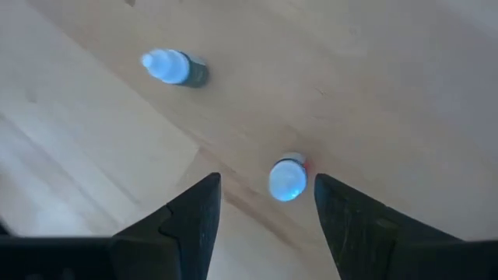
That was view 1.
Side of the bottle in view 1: left.
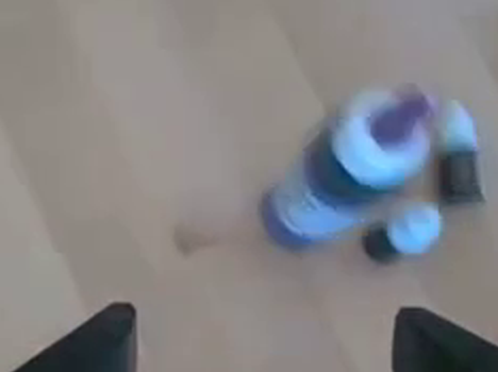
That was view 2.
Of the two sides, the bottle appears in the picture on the right.
